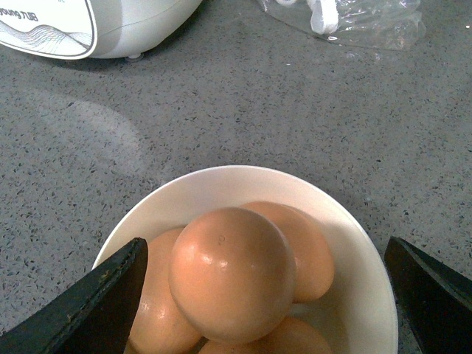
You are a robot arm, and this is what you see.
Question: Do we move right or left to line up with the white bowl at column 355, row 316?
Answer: right

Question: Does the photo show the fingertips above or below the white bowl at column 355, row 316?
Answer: Above.

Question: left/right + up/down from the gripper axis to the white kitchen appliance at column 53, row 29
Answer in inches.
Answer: left by 6.0, up by 2.3

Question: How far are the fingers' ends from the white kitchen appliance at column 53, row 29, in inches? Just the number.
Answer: 9.6

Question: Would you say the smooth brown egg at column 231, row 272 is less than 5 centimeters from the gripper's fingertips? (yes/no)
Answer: Yes.

